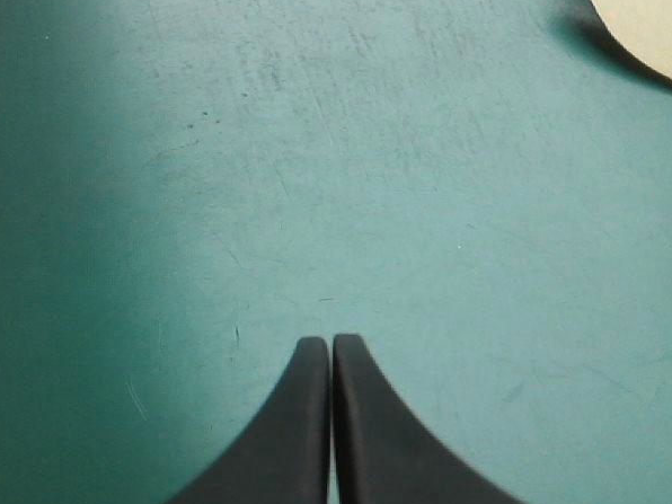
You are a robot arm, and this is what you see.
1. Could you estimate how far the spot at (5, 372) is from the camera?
0.264 m
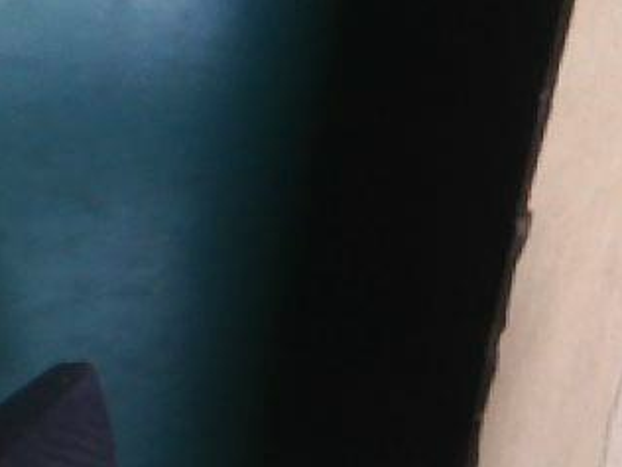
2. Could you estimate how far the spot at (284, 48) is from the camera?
0.160 m
